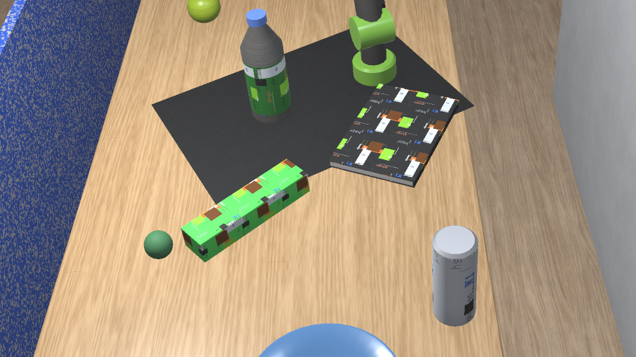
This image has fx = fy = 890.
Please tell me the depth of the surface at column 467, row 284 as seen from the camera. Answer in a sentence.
The camera is 1.05 m from the surface at column 467, row 284.
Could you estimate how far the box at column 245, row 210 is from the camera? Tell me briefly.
Close to 1.23 m.
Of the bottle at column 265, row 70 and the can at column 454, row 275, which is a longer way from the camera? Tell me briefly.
The bottle, I'd say.
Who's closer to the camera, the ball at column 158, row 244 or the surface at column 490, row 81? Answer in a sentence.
The ball at column 158, row 244 is the nearer one.
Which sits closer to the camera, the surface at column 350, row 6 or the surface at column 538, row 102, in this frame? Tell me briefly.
The surface at column 350, row 6, it seems.
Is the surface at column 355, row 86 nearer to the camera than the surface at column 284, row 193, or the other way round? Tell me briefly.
Looks like the surface at column 284, row 193.
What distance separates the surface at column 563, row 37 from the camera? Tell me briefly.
Looks like 2.20 m.
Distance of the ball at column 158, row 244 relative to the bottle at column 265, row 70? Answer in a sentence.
It's about 0.32 m.
